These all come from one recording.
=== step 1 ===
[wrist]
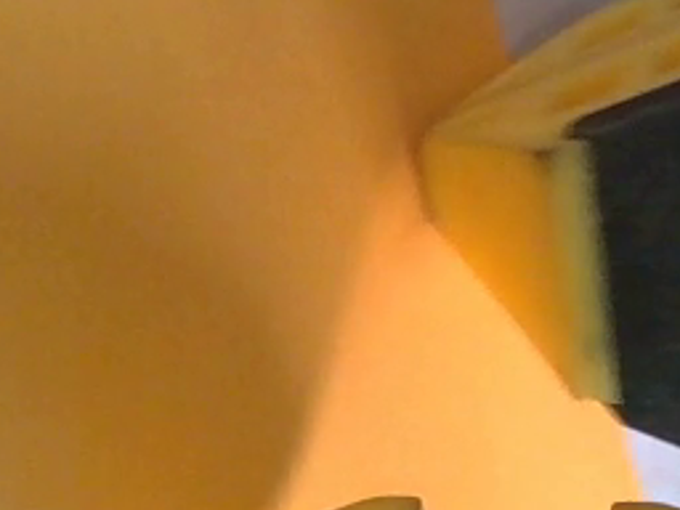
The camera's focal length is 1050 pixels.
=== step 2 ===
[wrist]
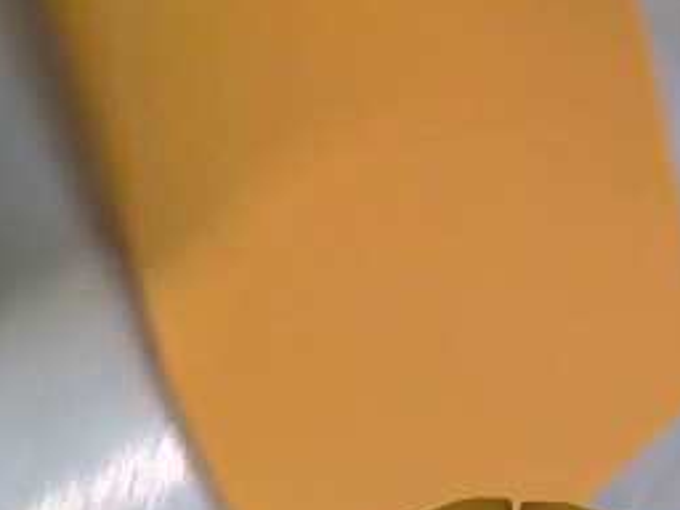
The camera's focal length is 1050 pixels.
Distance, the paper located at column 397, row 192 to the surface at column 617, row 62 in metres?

The real-world distance between the paper located at column 397, row 192 and the surface at column 617, row 62 is approximately 0.05 meters.

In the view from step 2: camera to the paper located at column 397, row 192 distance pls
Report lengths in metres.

The paper located at column 397, row 192 is at a depth of 0.15 meters.

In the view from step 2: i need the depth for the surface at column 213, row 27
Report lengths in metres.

The camera is separated from the surface at column 213, row 27 by 0.13 meters.

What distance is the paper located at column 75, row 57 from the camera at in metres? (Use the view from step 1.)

The picture puts the paper located at column 75, row 57 at a depth of 0.12 meters.

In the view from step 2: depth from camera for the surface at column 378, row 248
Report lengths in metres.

The depth at the surface at column 378, row 248 is 0.15 meters.

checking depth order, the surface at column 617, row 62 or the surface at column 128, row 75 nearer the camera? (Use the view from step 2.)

Of the surface at column 617, row 62 and the surface at column 128, row 75, nearest the camera position is the surface at column 128, row 75.

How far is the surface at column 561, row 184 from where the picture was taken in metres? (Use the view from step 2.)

The surface at column 561, row 184 appears at a camera distance of 0.17 meters.

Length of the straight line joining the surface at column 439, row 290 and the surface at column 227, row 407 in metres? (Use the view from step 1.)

Measured in 3D, the distance from the surface at column 439, row 290 to the surface at column 227, row 407 is 0.03 meters.

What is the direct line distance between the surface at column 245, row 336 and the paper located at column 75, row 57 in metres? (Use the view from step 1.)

As the crow flies, the surface at column 245, row 336 to the paper located at column 75, row 57 is 0.04 meters.

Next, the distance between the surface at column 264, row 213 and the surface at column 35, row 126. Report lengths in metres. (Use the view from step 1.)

The distance from the surface at column 264, row 213 to the surface at column 35, row 126 is 0.03 meters.

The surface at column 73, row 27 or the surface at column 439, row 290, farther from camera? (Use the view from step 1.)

Given the surface at column 73, row 27 and the surface at column 439, row 290, the farther one from the lens is the surface at column 439, row 290.

